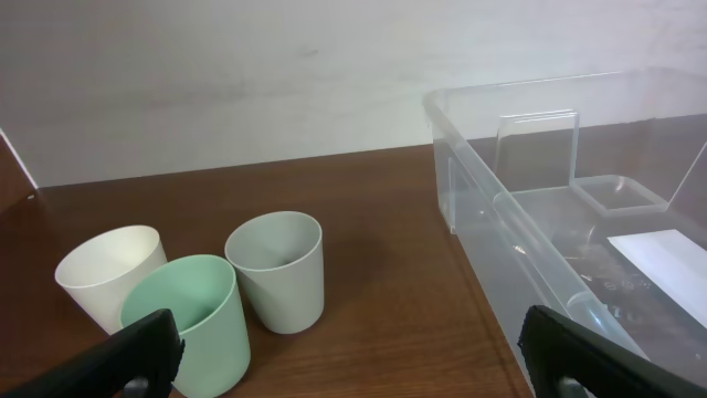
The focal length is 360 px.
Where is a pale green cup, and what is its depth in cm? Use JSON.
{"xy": [190, 286], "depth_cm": 28.2}
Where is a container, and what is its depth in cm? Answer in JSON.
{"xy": [570, 154], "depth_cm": 43.6}
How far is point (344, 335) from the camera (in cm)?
30.1
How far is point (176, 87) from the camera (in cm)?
56.7
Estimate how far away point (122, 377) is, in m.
0.072
